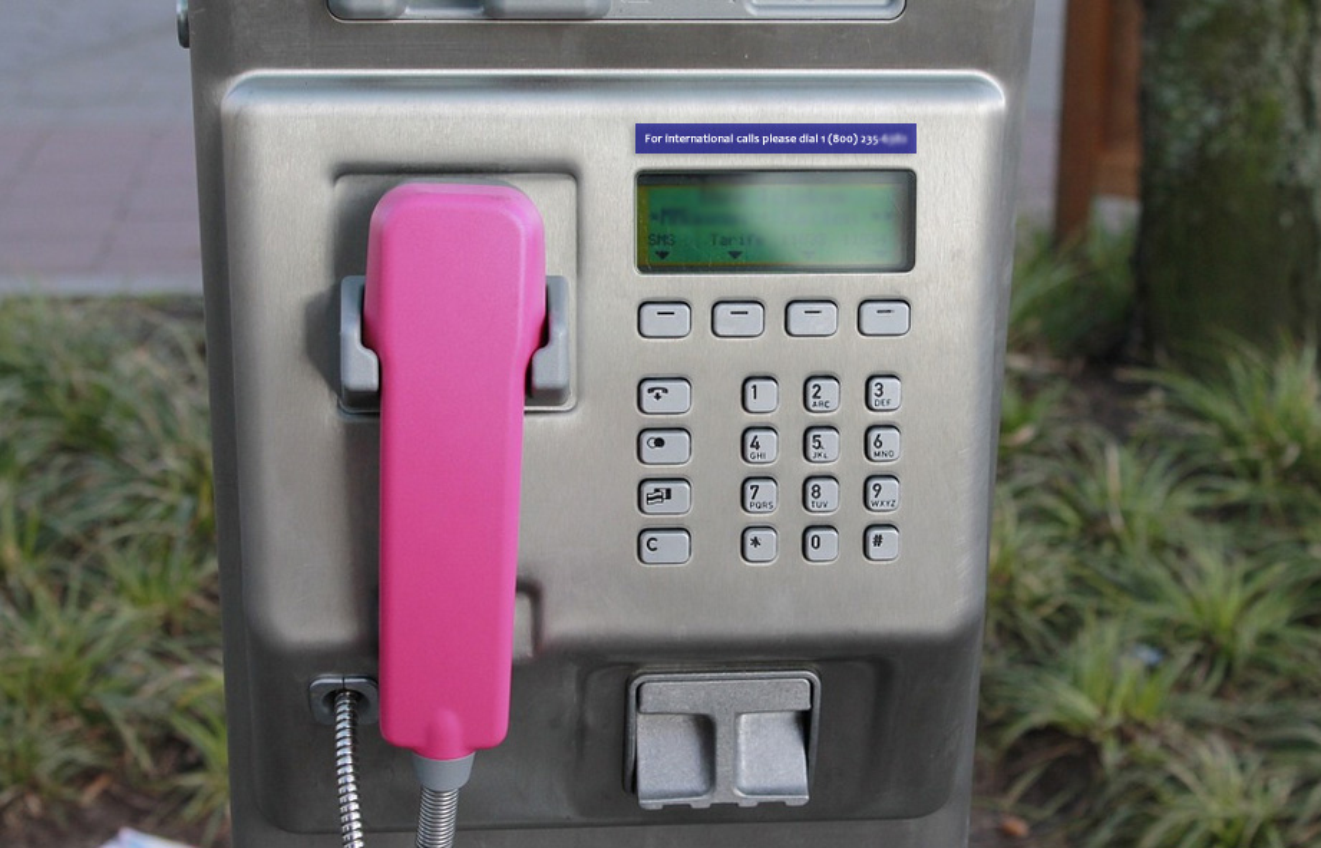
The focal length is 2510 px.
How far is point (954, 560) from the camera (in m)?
0.99
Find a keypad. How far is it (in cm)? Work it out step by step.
Position in the image: (763, 431)
Edge pixels: (640, 479), (898, 411)
Size in pixels = √((898 - 640)² + (479 - 411)²) = 267 px
Actual size ≈ 10.4 cm
Distance from the camera = focal length · actual size / size in pixels = 2510 · 10.4 / 267 = 97.8 cm
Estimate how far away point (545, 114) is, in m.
0.93
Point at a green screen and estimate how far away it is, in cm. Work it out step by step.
Position in the image: (775, 220)
Edge pixels: (637, 223), (912, 220)
Size in pixels = √((912 - 637)² + (223 - 220)²) = 275 px
Actual size ≈ 10.6 cm
Distance from the camera = focal length · actual size / size in pixels = 2510 · 10.6 / 275 = 96.7 cm
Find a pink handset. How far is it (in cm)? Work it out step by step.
Position in the image: (451, 451)
Edge pixels: (442, 756), (455, 188)
Size in pixels = √((455 - 442)² + (756 - 188)²) = 568 px
Actual size ≈ 21.2 cm
Distance from the camera = focal length · actual size / size in pixels = 2510 · 21.2 / 568 = 93.7 cm
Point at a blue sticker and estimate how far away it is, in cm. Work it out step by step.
Position in the image: (775, 138)
Edge pixels: (637, 138), (915, 138)
Size in pixels = 915 - 637 = 278 px
Actual size ≈ 10.5 cm
Distance from the camera = focal length · actual size / size in pixels = 2510 · 10.5 / 278 = 94.8 cm
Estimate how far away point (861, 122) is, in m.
0.95
